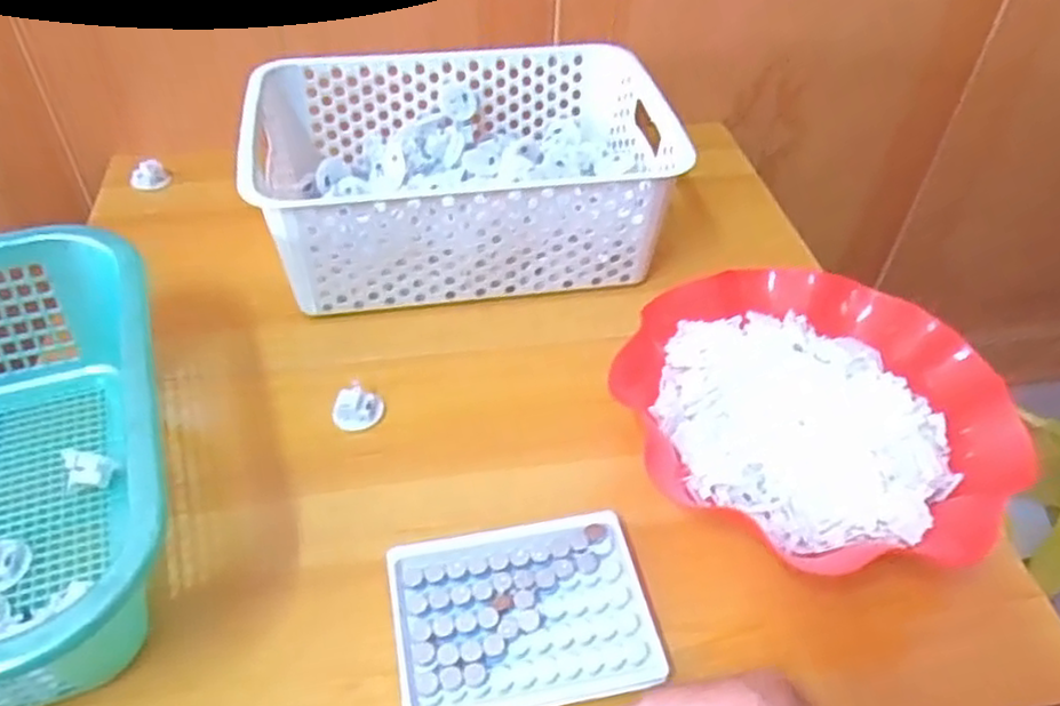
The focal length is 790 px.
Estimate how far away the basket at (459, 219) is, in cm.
62.7
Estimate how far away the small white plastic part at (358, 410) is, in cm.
52.1
